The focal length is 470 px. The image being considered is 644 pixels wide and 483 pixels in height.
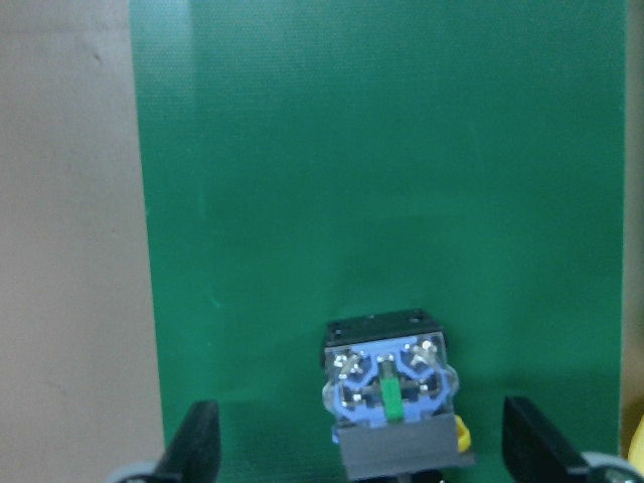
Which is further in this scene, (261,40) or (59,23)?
(59,23)

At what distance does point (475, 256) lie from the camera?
0.145 m

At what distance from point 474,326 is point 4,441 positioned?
237 mm

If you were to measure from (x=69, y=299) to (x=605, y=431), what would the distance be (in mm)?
228

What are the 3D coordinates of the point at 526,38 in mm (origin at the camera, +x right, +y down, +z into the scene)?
(59, -59, 137)

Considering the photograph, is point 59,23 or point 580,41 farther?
point 59,23

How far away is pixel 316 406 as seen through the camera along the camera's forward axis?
151mm

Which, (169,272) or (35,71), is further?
(35,71)

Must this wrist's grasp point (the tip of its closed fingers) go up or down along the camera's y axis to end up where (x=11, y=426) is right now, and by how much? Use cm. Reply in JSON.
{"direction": "down", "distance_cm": 3.4}

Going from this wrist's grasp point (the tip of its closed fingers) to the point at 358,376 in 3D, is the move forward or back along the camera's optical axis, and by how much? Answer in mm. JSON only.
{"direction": "back", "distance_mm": 29}

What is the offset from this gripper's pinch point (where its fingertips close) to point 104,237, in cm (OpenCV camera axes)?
(-11.6, -6.0, 6.0)

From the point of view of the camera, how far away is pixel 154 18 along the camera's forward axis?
0.451ft

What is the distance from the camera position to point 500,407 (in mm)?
150

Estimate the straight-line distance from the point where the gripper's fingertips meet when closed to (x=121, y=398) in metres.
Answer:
0.133

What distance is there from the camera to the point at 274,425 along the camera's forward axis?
0.151 metres

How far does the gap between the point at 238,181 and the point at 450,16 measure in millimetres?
80

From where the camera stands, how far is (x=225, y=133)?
141 millimetres

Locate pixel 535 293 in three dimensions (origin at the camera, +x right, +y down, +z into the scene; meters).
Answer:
(0.065, 0.017, 0.146)

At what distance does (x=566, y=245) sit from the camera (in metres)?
0.144

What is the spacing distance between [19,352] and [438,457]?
207 mm

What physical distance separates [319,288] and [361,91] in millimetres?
62

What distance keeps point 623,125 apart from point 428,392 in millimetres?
99

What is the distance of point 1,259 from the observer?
0.222 metres

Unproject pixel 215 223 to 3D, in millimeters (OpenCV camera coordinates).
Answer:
(-35, -4, 144)

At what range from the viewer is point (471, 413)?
0.493 feet
